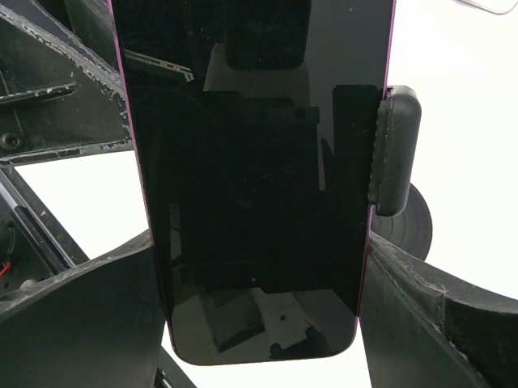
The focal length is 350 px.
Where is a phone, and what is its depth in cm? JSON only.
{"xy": [252, 73], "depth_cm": 8.7}
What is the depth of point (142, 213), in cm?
39.5
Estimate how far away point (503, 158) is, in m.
0.292
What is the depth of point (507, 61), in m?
0.315
